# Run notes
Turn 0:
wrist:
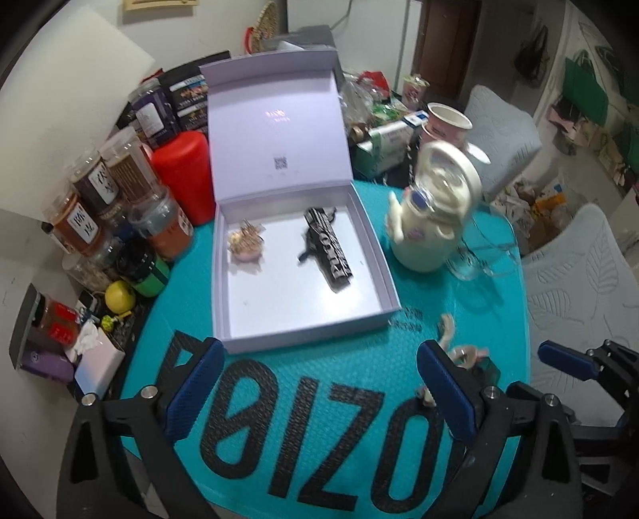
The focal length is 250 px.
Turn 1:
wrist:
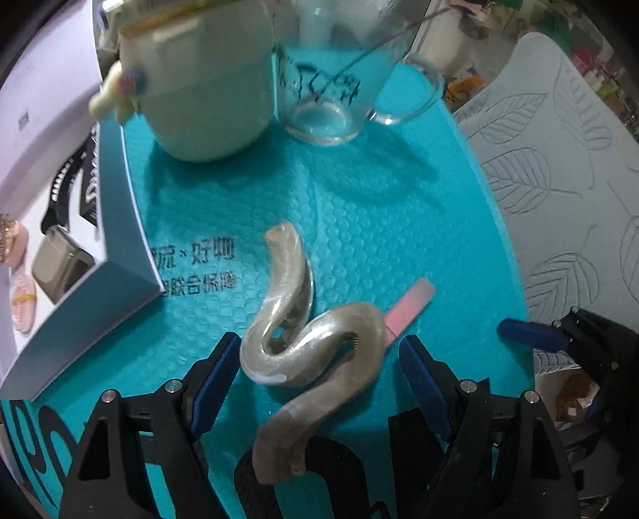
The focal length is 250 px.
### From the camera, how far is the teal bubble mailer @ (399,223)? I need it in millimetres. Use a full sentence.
Measured from the camera, the teal bubble mailer @ (399,223) is 163 mm away.

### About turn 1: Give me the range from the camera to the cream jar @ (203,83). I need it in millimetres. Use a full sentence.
From where the picture was taken, the cream jar @ (203,83) is about 88 mm away.

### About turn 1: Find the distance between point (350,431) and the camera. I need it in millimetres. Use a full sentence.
In camera coordinates, point (350,431) has a depth of 122 mm.

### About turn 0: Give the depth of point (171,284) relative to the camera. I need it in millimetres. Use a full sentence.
Along the camera's viewing axis, point (171,284) is 354 mm out.

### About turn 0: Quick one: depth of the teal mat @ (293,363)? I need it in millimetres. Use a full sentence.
The estimated depth of the teal mat @ (293,363) from the camera is 298 mm.

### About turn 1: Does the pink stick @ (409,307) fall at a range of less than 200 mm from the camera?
Yes

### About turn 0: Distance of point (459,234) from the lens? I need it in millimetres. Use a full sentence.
Relative to the camera, point (459,234) sits at a depth of 276 mm.

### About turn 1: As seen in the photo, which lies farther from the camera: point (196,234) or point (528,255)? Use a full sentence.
Between point (528,255) and point (196,234), the one that lies farther from the camera is point (528,255).

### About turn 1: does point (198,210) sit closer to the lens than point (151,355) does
No

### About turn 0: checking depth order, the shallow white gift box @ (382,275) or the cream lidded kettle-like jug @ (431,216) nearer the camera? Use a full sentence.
Depth-wise, of the shallow white gift box @ (382,275) and the cream lidded kettle-like jug @ (431,216), the nearer is the cream lidded kettle-like jug.

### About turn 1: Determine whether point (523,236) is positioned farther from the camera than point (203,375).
Yes

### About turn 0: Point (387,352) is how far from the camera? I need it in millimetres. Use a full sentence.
Looking through the camera, point (387,352) is about 304 mm away.

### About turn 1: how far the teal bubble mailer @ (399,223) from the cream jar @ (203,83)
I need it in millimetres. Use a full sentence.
The teal bubble mailer @ (399,223) and the cream jar @ (203,83) sit about 151 mm from each other.

